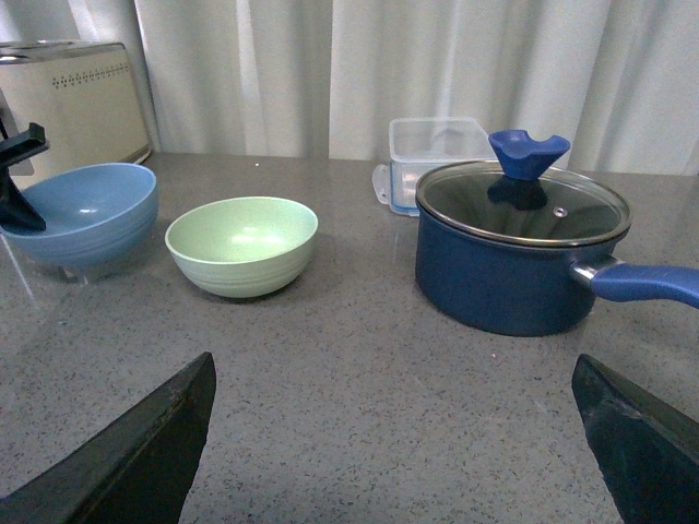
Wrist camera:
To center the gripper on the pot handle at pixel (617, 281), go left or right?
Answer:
right
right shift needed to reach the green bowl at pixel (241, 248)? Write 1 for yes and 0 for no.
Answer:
0
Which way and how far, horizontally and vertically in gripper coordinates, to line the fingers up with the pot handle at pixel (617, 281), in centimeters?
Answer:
right: 16 / down: 8
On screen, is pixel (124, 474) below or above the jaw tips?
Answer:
below
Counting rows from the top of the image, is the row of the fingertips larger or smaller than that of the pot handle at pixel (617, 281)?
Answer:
larger
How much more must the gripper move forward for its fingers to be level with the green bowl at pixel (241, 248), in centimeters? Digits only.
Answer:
32
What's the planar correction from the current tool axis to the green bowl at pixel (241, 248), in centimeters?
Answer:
left: 12 / down: 13
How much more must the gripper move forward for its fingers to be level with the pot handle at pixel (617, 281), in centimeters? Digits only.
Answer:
16
